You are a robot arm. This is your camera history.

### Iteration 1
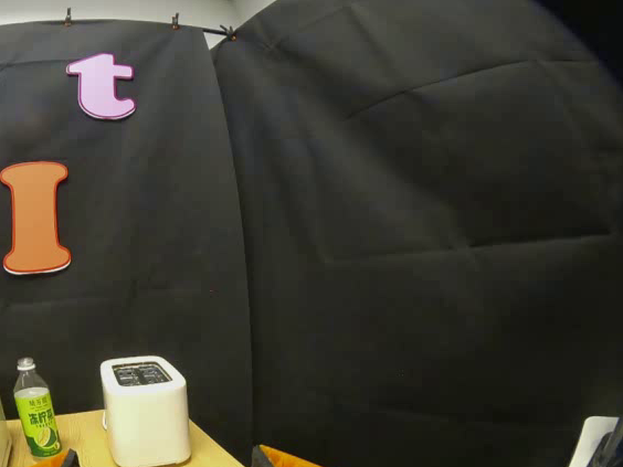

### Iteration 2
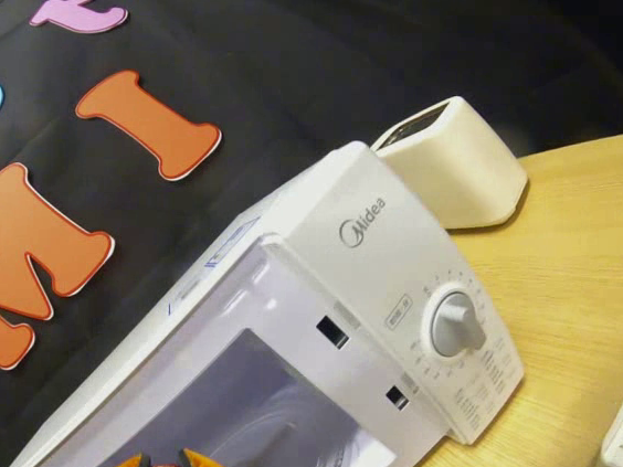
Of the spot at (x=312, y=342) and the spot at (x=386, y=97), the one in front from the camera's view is the spot at (x=312, y=342).
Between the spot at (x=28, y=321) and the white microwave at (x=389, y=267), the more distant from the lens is the spot at (x=28, y=321).
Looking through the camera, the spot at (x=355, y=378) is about 0.188m away.
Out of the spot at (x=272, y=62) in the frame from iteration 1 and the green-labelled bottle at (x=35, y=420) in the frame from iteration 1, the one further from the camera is the spot at (x=272, y=62) in the frame from iteration 1.
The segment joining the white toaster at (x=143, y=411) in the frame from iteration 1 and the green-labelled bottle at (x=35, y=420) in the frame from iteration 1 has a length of 0.186m.
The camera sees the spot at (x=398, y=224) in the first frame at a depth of 0.764m.
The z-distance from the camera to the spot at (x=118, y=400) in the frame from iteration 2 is 0.144m.
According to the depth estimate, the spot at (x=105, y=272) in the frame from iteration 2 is 0.582m from the camera.
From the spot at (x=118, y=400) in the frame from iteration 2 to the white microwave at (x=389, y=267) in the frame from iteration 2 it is 0.163m.
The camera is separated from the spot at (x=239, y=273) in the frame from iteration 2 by 0.174m.
